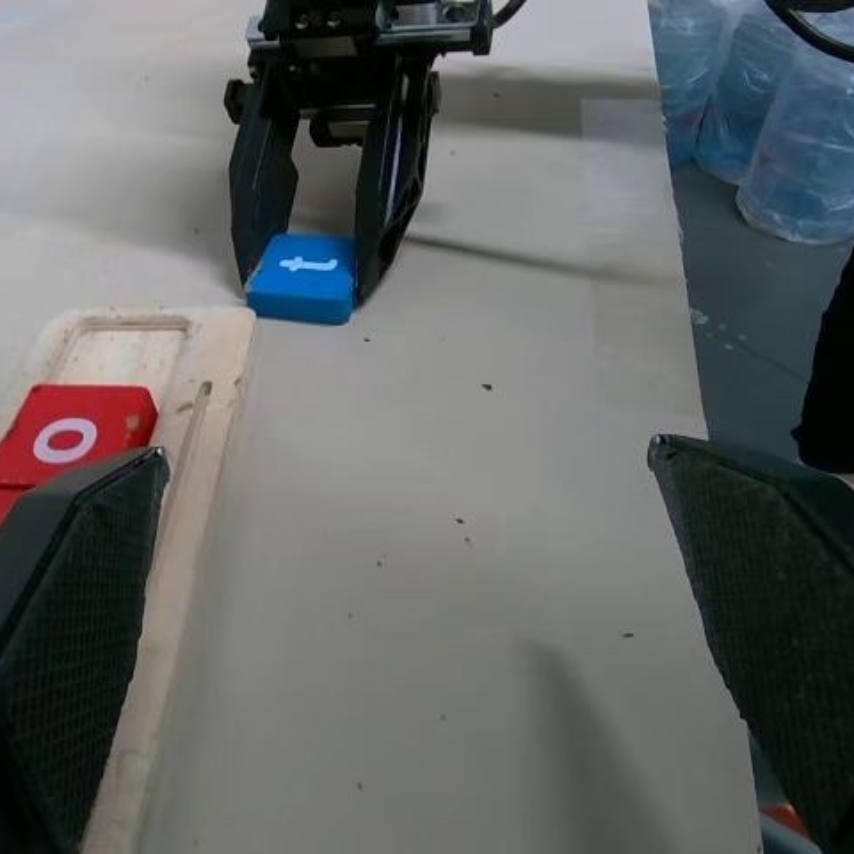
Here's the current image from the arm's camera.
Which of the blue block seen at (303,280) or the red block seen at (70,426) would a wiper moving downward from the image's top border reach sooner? the blue block
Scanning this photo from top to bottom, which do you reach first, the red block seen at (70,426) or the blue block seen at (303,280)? the blue block
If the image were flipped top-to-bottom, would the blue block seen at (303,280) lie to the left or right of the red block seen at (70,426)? right
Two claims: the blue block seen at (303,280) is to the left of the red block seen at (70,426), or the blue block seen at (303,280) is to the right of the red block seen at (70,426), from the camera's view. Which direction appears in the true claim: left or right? right
